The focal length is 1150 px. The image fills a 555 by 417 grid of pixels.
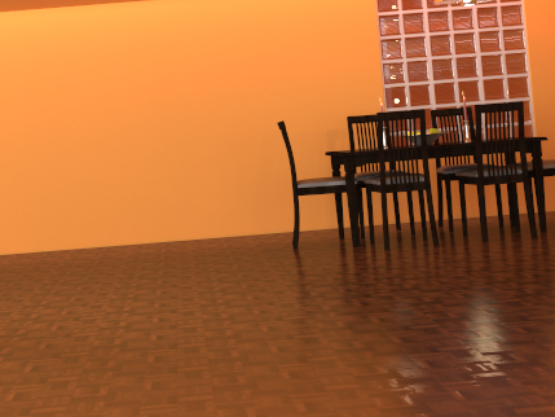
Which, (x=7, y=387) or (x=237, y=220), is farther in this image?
(x=237, y=220)

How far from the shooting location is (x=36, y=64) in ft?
26.9

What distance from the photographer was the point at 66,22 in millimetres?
8202

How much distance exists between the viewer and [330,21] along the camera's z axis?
27.5 ft

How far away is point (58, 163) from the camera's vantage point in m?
8.26

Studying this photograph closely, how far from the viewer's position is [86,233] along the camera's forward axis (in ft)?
27.3

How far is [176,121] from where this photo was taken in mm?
8319

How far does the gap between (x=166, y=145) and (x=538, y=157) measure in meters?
2.67

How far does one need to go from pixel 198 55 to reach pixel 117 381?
496 cm

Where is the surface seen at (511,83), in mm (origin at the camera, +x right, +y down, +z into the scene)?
(1706, -920, 8533)

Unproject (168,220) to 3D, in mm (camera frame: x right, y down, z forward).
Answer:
(-791, 89, 8353)

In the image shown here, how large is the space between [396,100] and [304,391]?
5.36m

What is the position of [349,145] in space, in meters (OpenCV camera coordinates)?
(0.49, -0.43, 7.93)

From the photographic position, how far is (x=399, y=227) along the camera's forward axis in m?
7.98

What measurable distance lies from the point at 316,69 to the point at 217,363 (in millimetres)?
4846

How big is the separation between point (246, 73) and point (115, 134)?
1.05m

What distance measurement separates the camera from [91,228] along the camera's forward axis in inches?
327

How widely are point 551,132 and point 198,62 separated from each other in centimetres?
262

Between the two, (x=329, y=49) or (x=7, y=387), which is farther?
(x=329, y=49)

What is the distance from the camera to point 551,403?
303 centimetres
